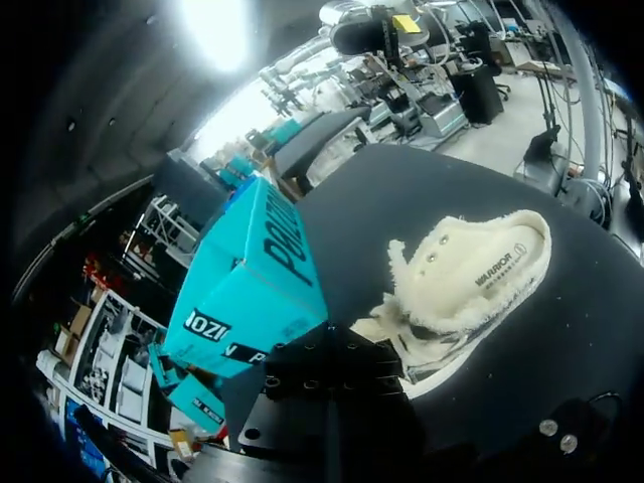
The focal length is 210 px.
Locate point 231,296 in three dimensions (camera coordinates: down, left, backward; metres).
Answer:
(0.060, 0.114, -0.230)

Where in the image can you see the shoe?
(473, 283)

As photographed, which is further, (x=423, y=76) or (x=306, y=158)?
(x=423, y=76)

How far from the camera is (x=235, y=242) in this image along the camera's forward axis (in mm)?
614

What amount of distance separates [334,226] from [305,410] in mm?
411

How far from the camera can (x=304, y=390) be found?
6.3 centimetres

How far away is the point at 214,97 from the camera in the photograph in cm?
270.7

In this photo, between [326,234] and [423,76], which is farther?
[423,76]

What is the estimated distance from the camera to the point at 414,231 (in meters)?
0.310

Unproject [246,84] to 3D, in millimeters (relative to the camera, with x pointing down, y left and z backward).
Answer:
(-2889, 1453, -2769)

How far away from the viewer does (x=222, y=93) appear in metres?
2.722

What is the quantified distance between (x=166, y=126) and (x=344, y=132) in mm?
3620

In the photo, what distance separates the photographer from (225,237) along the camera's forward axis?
1.967 feet

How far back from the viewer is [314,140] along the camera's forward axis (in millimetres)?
1199

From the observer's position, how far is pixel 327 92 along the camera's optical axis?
274.3 centimetres

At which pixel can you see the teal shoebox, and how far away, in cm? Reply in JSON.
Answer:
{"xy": [253, 287], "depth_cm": 23.1}

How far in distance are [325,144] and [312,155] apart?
103 mm

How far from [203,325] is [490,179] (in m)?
0.492

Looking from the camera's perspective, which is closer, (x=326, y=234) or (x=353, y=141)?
(x=326, y=234)
